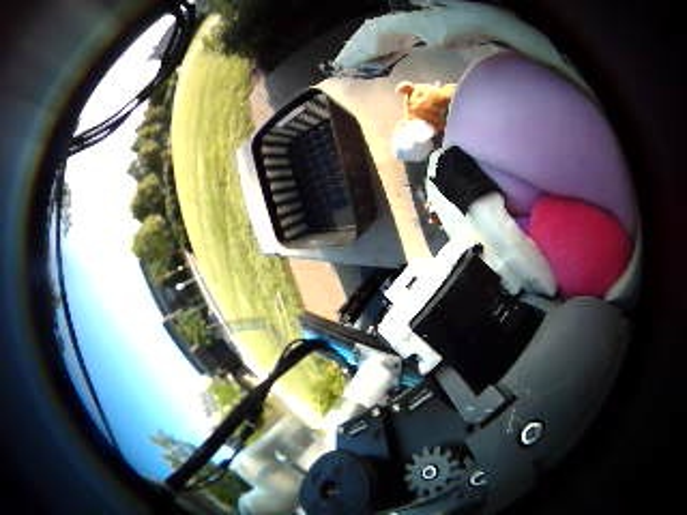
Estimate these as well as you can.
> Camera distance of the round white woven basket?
not in this picture
> I'd like the distance from the camera to the black slatted basket.
477 mm
